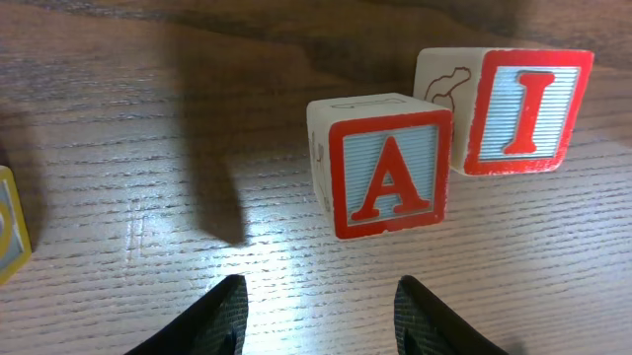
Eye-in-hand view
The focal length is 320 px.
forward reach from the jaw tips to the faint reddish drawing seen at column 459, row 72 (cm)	0.9
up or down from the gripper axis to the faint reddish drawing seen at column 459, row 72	up
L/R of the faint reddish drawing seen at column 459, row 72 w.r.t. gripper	right
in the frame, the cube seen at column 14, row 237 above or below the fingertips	above
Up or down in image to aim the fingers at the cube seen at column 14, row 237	up
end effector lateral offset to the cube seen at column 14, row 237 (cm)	left by 8.3
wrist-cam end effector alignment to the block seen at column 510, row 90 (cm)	right by 4.5, up by 5.8
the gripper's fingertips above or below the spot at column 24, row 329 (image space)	above
